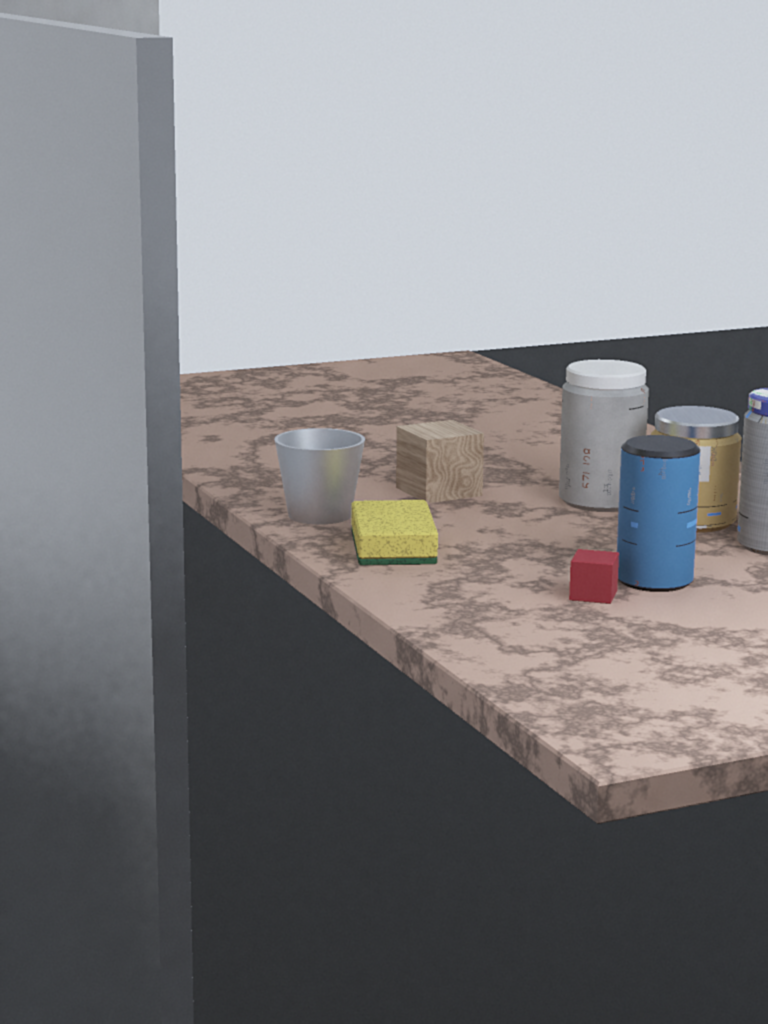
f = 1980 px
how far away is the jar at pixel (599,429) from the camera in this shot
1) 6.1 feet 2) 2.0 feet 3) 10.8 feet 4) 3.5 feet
1
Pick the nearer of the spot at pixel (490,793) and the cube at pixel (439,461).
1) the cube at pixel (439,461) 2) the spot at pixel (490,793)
1
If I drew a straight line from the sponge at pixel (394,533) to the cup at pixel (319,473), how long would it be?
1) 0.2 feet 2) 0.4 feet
2
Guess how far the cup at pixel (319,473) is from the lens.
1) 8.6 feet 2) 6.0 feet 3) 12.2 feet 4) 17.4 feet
2
